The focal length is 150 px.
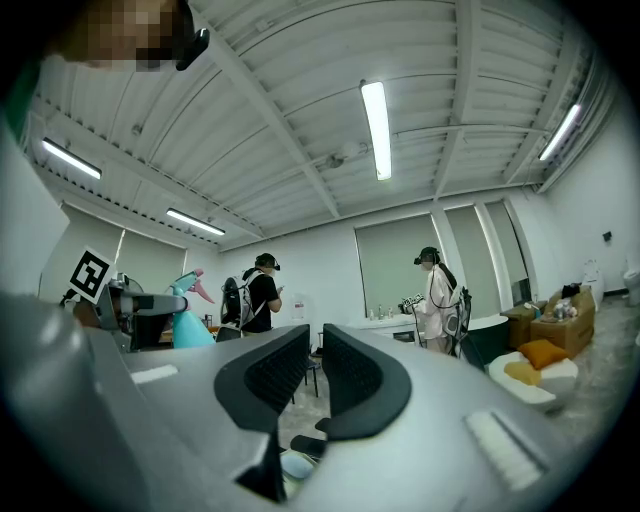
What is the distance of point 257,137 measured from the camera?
1.391m

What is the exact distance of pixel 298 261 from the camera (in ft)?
10.301

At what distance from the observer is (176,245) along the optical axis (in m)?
3.083

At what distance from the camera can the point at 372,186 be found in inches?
90.22

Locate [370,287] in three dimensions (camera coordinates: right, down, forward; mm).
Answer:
(973, 651, 2498)

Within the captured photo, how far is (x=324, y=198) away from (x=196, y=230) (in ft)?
10.578

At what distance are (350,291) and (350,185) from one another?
1795mm

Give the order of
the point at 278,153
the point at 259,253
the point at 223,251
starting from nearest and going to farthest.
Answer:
the point at 278,153 < the point at 259,253 < the point at 223,251

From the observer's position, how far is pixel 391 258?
2.512 metres

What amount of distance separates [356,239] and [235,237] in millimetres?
3043

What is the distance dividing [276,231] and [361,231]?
1.841 metres

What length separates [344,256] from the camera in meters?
2.817

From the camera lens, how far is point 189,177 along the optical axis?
1.699 metres

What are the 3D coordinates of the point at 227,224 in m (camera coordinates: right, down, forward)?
(-1.948, -0.574, 3.094)

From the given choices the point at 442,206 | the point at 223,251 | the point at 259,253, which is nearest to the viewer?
the point at 442,206

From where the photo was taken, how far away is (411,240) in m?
2.457

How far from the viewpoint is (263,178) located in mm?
2000

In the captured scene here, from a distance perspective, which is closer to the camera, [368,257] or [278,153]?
[278,153]

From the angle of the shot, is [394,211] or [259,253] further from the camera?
[259,253]

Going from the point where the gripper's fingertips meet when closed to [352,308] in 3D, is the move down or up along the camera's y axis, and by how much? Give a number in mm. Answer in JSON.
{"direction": "down", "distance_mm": 957}

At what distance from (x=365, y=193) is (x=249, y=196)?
1.966 meters

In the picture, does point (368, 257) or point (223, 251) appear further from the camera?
point (223, 251)

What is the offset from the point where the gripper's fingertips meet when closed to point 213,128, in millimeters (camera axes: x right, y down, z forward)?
(-1070, -1352, 1061)

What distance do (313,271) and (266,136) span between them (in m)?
2.337

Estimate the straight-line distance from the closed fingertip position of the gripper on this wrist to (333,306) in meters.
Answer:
2.690

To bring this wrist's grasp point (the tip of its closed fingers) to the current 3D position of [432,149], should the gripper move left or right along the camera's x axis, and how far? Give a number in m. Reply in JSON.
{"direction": "right", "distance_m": 1.606}

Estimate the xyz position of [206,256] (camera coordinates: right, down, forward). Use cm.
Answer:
(-307.3, 18.2, 377.4)
